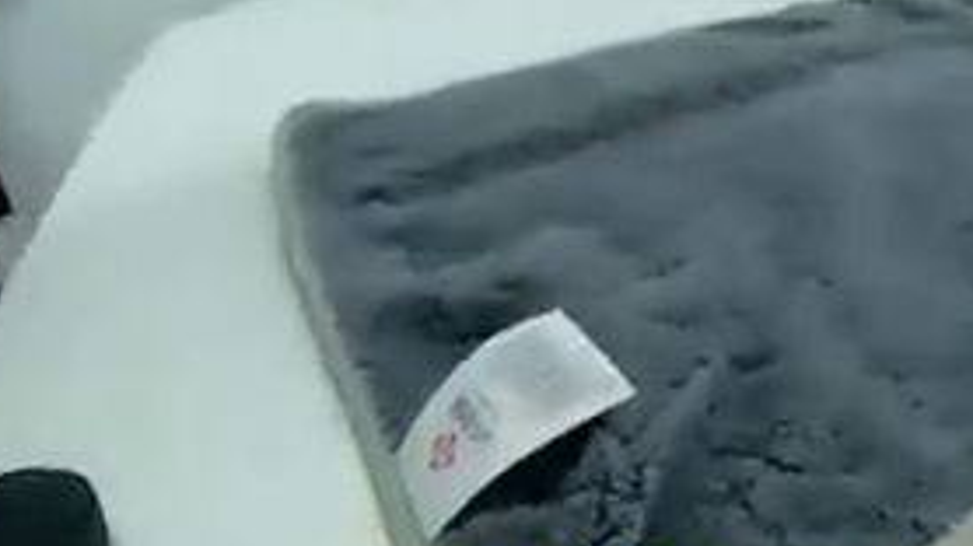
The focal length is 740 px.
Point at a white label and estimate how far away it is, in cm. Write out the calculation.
Location: (537, 379)
Edge pixels: (404, 476), (593, 344)
Size in the image = sqrt((593 - 404)^2 + (476 - 344)^2) = 231 px
Real size ≈ 4.8 cm
Depth = focal length * real size / size in the image = 740 * 4.8 / 231 = 15.4 cm
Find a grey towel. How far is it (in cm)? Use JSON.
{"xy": [901, 246], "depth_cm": 19.1}
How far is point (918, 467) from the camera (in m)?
0.129
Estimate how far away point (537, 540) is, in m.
0.125
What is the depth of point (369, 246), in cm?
23.8
